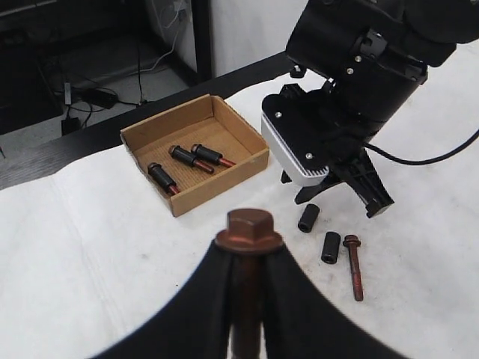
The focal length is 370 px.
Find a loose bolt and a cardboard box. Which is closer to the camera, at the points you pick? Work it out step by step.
Loose bolt: at (355, 265), depth ~ 41.1 cm
Cardboard box: at (225, 183), depth ~ 48.3 cm
Depths: 41.1 < 48.3
Closer to the camera: loose bolt
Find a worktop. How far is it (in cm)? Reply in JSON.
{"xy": [89, 247], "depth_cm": 44.1}
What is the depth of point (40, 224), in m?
0.464
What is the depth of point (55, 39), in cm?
192.9
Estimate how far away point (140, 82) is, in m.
1.844
